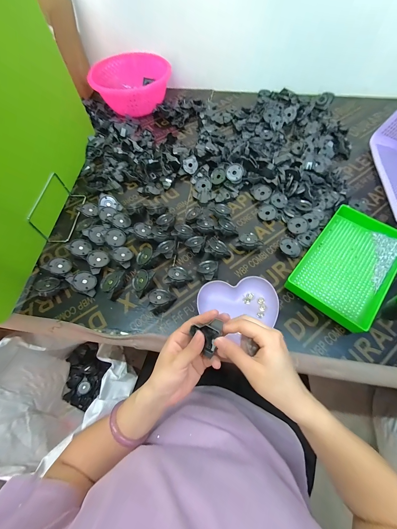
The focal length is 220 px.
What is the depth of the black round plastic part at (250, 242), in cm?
48.8
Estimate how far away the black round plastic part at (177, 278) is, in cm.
45.0
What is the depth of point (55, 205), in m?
0.485
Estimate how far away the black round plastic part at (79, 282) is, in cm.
44.9
